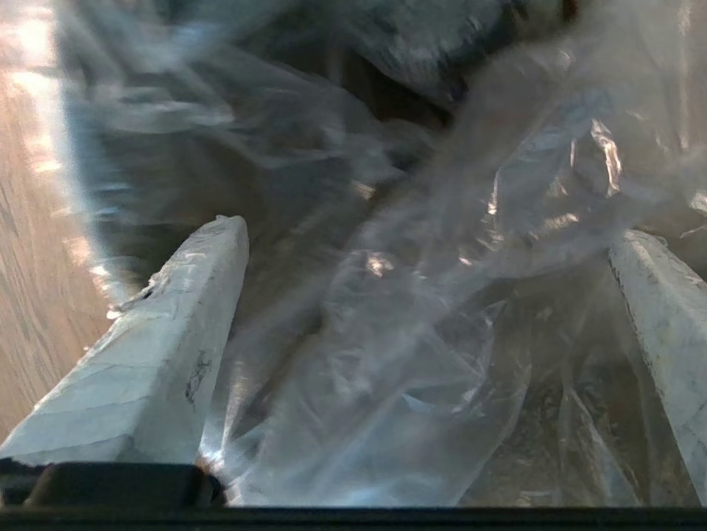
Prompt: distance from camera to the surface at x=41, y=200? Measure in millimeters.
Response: 591 mm

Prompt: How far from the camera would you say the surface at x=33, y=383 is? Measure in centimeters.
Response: 78.3 cm

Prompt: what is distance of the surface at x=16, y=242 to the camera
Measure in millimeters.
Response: 647 mm

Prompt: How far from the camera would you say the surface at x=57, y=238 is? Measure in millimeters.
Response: 609 mm

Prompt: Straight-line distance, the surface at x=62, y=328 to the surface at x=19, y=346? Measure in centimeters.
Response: 13.0 cm

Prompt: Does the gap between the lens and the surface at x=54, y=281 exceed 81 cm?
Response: No

